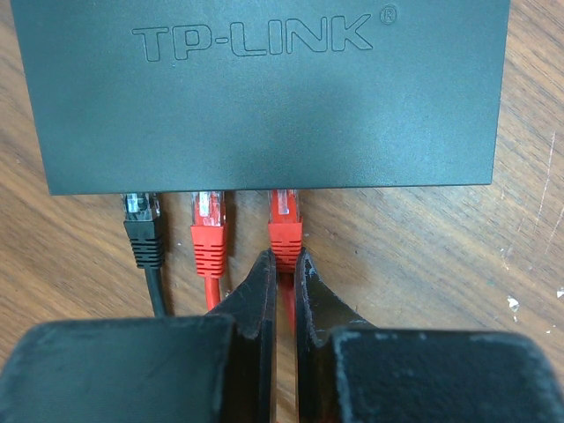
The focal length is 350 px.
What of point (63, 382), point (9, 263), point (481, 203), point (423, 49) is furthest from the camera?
point (9, 263)

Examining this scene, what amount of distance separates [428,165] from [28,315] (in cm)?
19.7

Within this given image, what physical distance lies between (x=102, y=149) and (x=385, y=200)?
10.8 cm

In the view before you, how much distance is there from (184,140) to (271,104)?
31 mm

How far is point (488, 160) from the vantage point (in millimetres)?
112

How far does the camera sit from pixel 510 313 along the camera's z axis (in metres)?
0.152

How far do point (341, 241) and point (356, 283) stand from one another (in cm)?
2.1

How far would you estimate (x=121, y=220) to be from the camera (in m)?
0.155

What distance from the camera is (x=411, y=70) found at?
10.5cm

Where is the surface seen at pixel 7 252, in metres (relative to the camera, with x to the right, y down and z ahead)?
(-0.135, 0.017, 0.164)

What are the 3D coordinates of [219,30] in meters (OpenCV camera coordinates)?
(-0.021, -0.057, 0.105)

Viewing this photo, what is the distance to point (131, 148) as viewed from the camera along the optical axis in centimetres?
11.6

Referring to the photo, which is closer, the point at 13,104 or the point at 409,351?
the point at 409,351

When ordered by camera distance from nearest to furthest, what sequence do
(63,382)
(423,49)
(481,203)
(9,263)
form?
(63,382) → (423,49) → (481,203) → (9,263)

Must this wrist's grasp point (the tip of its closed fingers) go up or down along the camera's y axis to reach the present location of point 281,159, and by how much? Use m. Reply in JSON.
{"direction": "up", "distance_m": 0.037}

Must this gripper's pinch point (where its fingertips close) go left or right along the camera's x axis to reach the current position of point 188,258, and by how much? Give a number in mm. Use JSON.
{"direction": "left", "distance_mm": 44}

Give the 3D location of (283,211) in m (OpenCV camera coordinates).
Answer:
(-0.002, -0.002, 0.133)

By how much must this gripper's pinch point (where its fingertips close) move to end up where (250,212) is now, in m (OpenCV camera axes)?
(-0.015, -0.020, 0.000)

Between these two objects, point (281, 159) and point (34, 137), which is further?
point (34, 137)

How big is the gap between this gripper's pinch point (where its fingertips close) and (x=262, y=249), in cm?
1.2

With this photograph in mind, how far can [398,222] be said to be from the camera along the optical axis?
146mm

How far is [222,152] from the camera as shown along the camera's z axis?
114 mm

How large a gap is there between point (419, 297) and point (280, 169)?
8.9cm

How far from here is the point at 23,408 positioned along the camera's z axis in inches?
1.16

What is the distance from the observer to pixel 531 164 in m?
0.136

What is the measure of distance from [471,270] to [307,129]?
97mm

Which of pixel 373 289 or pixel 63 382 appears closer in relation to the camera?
pixel 63 382
